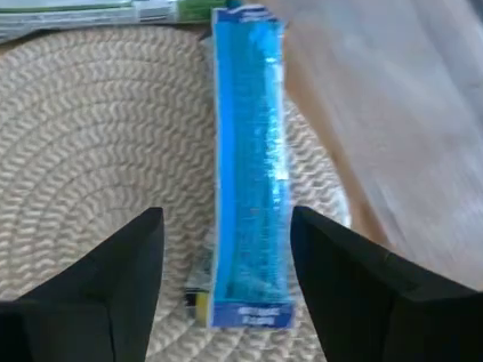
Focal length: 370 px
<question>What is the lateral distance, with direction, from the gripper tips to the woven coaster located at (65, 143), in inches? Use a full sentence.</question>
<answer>The off-center distance of the woven coaster located at (65, 143) from the gripper centerline is 2.5 inches left.</answer>
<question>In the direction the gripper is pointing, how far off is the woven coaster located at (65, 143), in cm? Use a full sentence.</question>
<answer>The fingertips would draw level with the woven coaster located at (65, 143) after a forward move of 5.8 centimetres.</answer>
